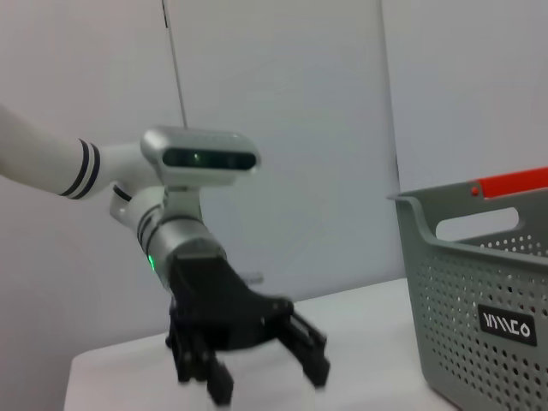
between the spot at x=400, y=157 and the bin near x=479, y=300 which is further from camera The more distant is the spot at x=400, y=157.
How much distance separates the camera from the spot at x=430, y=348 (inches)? I'd estimate 19.6 in.
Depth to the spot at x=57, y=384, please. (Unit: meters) 0.828 m.
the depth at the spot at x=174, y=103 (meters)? I'd say 0.838 m.
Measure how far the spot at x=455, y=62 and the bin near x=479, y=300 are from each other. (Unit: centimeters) Straight line: 48.4 cm.
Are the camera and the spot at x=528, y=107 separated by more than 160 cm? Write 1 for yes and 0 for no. 0
